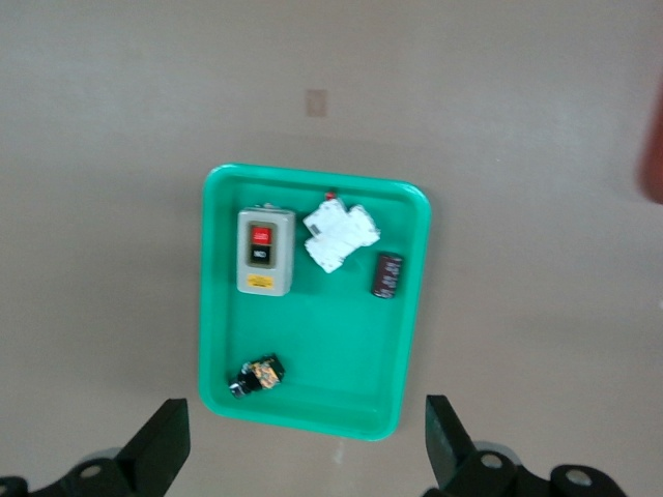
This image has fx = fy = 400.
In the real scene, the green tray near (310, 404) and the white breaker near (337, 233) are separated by 244 mm, point to point.
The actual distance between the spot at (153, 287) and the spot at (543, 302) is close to 495 mm.
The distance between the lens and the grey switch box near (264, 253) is 449 mm.
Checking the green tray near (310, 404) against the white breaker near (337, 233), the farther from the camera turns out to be the green tray.
